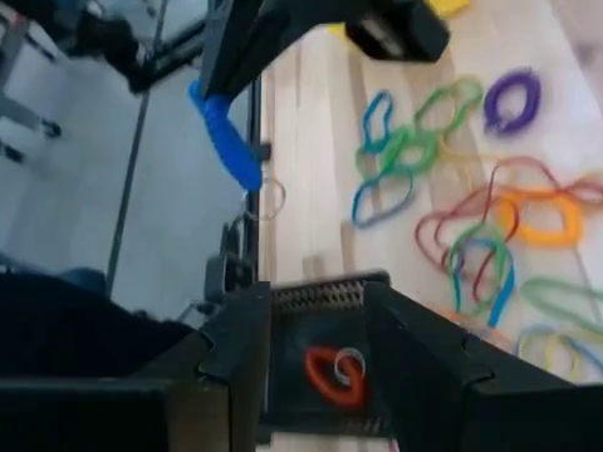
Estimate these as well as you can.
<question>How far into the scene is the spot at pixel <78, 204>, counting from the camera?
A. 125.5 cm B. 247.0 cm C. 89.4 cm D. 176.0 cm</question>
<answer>B.</answer>
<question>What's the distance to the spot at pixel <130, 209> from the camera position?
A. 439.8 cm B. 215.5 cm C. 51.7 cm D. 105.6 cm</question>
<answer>B.</answer>
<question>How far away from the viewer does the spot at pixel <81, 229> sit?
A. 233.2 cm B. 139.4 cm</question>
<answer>A.</answer>
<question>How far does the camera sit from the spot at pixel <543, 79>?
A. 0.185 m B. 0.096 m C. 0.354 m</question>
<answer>C.</answer>
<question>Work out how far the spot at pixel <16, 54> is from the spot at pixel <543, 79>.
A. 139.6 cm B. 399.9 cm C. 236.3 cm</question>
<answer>B.</answer>
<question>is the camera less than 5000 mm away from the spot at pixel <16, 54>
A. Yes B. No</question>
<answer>A.</answer>
